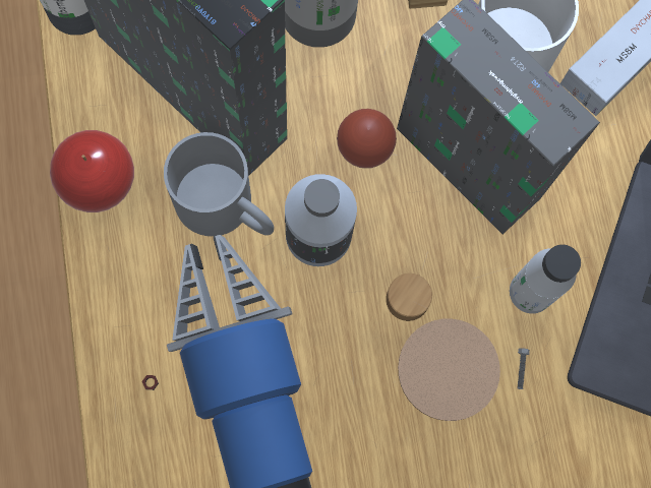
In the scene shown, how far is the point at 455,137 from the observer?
0.98 metres

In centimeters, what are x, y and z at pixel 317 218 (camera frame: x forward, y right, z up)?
(94.8, -0.6, 2.2)

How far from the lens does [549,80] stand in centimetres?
87.2

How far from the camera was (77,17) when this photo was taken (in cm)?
106.9

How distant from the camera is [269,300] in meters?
0.83

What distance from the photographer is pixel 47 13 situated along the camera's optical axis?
108.1 cm

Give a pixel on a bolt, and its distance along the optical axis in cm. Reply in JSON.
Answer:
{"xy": [522, 366], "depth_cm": 103.2}

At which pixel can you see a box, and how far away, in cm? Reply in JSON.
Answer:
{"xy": [490, 115], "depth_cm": 88.2}

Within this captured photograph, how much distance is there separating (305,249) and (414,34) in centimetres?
26.8

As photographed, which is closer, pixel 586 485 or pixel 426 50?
pixel 426 50

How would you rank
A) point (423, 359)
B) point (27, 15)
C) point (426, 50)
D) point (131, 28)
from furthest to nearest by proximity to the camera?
point (27, 15), point (423, 359), point (131, 28), point (426, 50)

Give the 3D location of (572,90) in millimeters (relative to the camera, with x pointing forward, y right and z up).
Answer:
(1097, 244, 152)

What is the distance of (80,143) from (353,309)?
0.963 feet

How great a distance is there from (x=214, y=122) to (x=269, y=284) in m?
0.16

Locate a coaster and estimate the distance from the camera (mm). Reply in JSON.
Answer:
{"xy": [449, 369], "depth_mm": 1032}

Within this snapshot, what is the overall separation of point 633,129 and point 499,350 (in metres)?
0.26

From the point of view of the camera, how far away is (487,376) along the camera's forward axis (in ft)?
3.38

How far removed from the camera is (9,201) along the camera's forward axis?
1717 millimetres

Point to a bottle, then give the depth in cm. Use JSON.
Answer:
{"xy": [545, 279], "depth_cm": 94.7}

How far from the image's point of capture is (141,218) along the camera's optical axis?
1.06 metres

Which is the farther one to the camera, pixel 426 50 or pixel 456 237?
pixel 456 237
